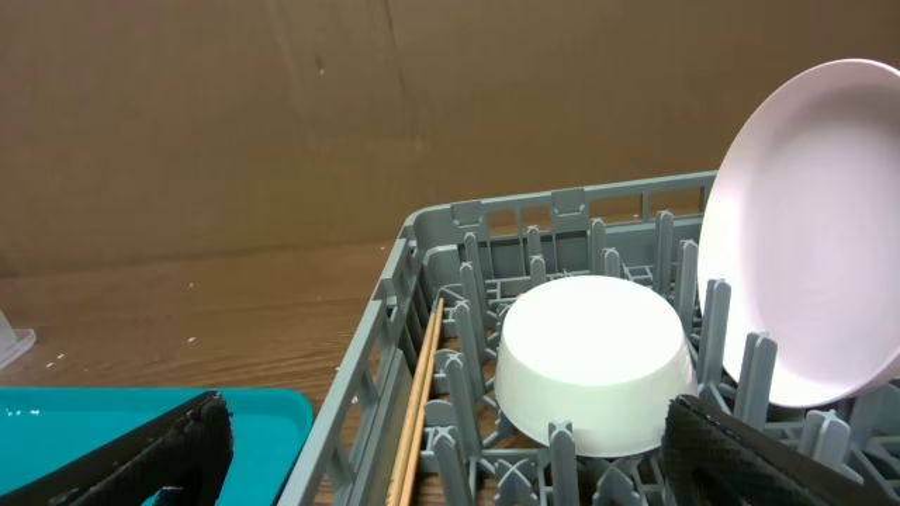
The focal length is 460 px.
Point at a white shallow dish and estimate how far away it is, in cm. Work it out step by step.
Pixel: (802, 218)
Edges: (799, 75), (799, 406)
Size in the image = 406 - 75 = 331 px
Physical size ≈ 17.9 cm
Distance = focal length * physical size / size in the image = 460 * 17.9 / 331 = 24.9 cm
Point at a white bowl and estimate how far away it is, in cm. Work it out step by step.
Pixel: (595, 367)
Edges: (497, 366), (691, 366)
Size in the image = 691 - 497 = 194 px
Physical size ≈ 10.2 cm
Distance = focal length * physical size / size in the image = 460 * 10.2 / 194 = 24.2 cm
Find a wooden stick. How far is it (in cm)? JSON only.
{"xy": [429, 373], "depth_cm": 35.3}
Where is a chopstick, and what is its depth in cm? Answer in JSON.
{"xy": [401, 461], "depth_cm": 27.5}
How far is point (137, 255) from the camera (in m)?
0.740
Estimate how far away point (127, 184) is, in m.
0.683
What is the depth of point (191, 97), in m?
0.608
